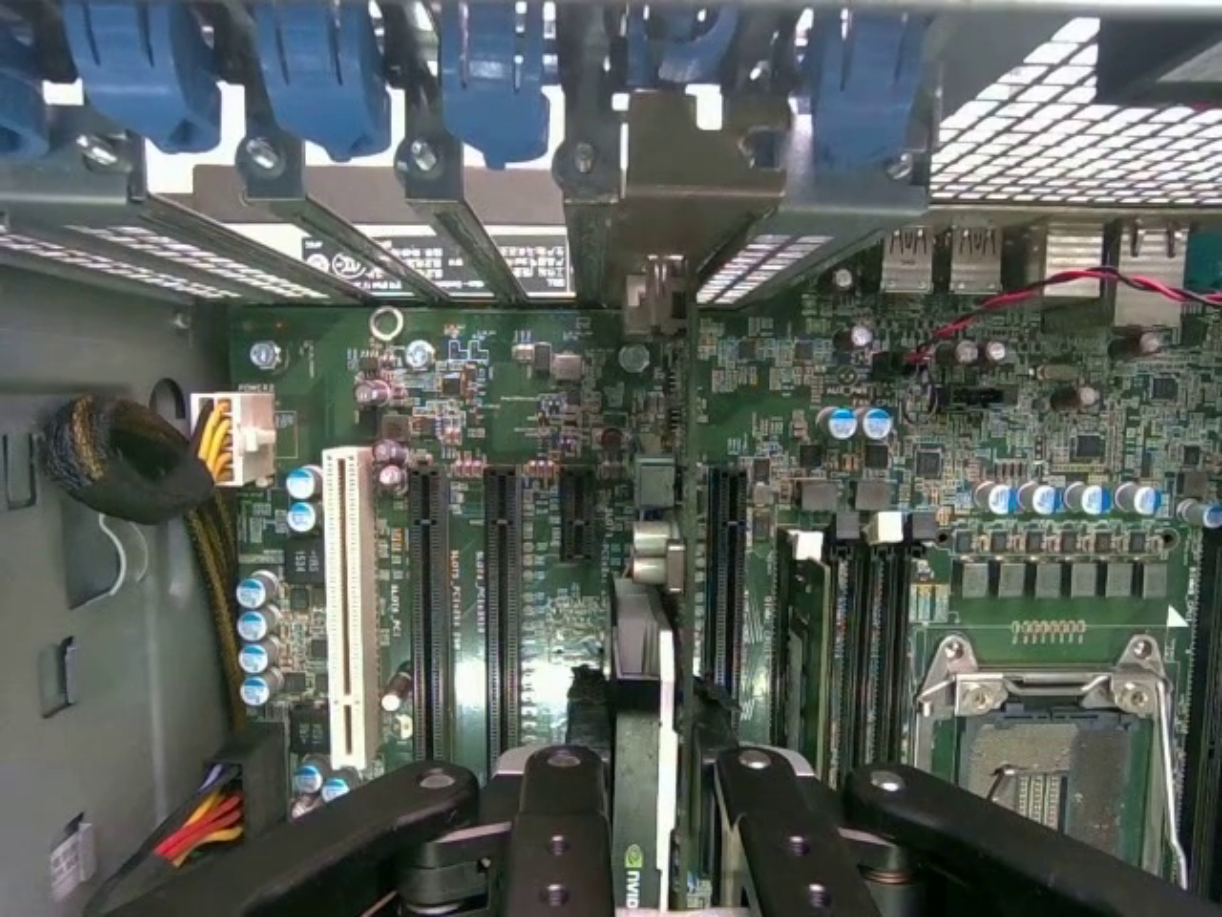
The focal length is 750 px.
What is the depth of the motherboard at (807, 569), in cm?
21.4
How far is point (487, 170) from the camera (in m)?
0.098
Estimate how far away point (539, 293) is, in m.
0.192
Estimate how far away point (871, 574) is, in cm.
21.0
